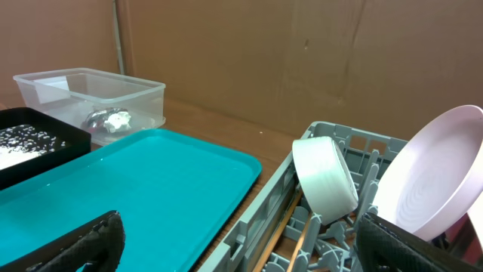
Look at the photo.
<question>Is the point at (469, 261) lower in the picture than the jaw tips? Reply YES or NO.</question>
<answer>YES.</answer>
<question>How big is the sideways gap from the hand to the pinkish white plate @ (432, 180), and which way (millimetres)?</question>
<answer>216 right</answer>
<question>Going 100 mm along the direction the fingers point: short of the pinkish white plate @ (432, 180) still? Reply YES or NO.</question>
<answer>YES.</answer>
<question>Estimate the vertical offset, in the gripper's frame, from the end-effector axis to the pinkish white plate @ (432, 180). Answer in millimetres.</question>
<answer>90 down</answer>
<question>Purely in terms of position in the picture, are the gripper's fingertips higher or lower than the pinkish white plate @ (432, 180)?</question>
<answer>Lower.</answer>
